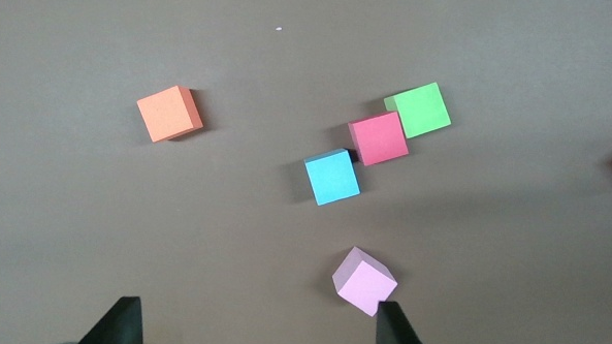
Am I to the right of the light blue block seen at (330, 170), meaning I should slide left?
No

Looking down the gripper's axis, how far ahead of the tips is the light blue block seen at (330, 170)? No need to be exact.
38 centimetres

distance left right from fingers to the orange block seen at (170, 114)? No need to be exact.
Left by 14 centimetres

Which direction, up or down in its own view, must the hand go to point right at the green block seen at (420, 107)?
Up

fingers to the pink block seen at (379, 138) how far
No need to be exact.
41 centimetres

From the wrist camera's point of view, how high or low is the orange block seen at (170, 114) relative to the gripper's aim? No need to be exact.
Up by 10 centimetres

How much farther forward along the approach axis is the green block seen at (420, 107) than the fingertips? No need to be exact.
37 centimetres

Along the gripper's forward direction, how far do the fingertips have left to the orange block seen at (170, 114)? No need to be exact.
38 centimetres

